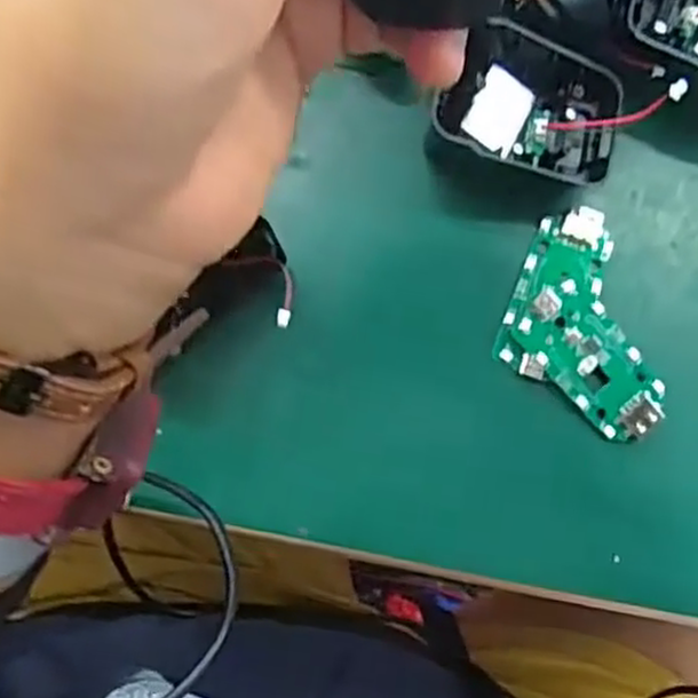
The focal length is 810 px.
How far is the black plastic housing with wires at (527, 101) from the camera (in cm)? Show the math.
Opposite edges: (437, 97), (604, 177)
Real size ~ 6.7 cm
Apparent size = sqrt((604 - 437)**2 + (177 - 97)**2) = 185 px
Distance from the camera = focal length * real size / apparent size = 810 * 6.7 / 185 = 29.3 cm
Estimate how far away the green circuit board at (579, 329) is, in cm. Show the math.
Opposite edges: (549, 214), (630, 442)
Real size ~ 8.9 cm
Apparent size = sqrt((630 - 549)**2 + (442 - 214)**2) = 242 px
Distance from the camera = focal length * real size / apparent size = 810 * 8.9 / 242 = 29.8 cm
